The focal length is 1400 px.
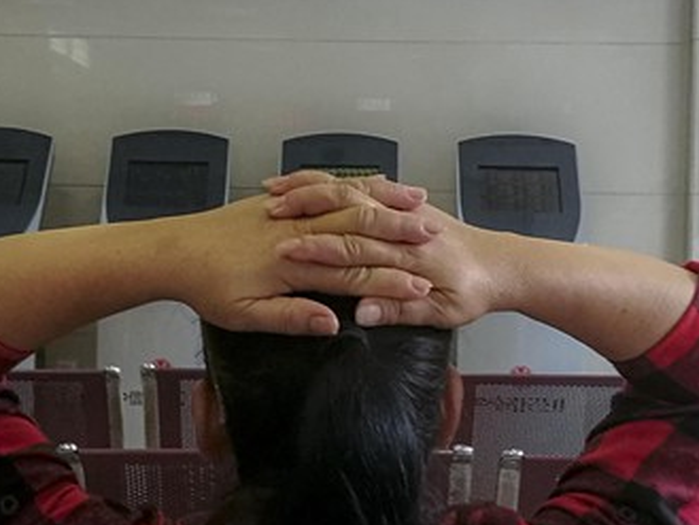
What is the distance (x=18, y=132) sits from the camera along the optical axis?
4.91 metres

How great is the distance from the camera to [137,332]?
4722mm

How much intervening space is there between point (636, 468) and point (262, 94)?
441 centimetres

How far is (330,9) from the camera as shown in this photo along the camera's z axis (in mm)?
5276

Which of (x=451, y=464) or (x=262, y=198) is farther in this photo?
(x=451, y=464)

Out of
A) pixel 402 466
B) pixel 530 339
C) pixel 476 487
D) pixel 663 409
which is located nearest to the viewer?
pixel 402 466

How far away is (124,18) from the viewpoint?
5.23m

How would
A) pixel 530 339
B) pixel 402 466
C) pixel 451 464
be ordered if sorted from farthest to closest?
pixel 530 339 → pixel 451 464 → pixel 402 466

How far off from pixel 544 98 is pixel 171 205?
1.51 meters

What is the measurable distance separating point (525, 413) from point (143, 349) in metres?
2.55

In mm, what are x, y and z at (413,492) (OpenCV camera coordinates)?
(35, 126, 782)

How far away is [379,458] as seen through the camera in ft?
2.46

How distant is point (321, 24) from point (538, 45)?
817 mm

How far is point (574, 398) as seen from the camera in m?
2.38

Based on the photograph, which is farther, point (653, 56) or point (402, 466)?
point (653, 56)

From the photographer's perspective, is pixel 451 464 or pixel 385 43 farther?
pixel 385 43

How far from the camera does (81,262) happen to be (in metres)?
0.88

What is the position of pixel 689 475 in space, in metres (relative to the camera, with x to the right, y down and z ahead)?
(0.23, 0.14, 0.97)

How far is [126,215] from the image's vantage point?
475 centimetres

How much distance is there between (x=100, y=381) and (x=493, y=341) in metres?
2.65

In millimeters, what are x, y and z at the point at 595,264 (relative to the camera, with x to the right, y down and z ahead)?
(156, 1, 906)

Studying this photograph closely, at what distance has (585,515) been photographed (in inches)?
37.8

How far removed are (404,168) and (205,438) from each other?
4410 mm
